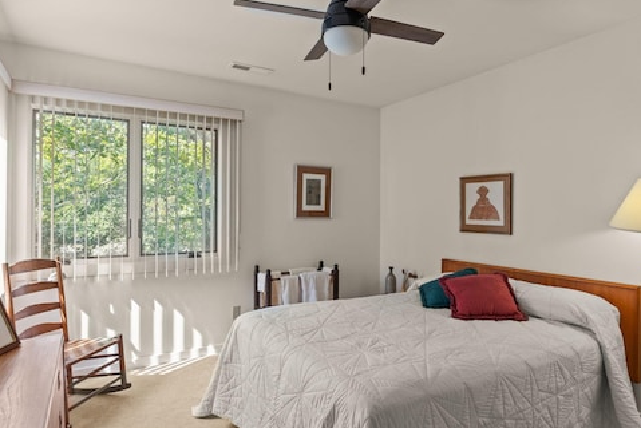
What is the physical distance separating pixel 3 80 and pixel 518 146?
3.76 meters

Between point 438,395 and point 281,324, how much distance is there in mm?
1018

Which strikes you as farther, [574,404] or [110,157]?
[110,157]

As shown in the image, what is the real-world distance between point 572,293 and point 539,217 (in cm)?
70

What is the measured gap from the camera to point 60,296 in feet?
9.37

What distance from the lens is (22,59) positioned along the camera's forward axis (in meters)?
3.00

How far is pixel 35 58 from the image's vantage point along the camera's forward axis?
3.04 m

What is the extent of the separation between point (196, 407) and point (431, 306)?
1.78m

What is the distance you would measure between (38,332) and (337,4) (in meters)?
2.84

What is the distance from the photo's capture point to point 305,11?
1898 millimetres

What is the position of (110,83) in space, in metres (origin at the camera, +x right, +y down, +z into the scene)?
(-1.73, -1.07, 3.30)

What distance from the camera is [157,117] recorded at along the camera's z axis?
3.44m

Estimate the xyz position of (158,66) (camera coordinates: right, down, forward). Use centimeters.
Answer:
(-138, -126, 342)

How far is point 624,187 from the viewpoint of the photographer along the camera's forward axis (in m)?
2.64

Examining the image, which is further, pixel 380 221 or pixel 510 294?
pixel 380 221

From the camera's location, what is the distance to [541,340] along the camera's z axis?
2.22m

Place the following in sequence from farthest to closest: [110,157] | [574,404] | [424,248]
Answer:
[424,248]
[110,157]
[574,404]

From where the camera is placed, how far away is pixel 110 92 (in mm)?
3225

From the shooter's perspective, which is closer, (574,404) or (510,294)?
(574,404)

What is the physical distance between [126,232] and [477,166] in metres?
3.08

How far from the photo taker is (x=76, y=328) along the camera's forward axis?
10.5ft

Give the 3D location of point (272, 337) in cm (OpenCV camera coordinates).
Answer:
(-27, 69, 224)

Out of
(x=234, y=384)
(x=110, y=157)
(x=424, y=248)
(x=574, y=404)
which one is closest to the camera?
(x=574, y=404)
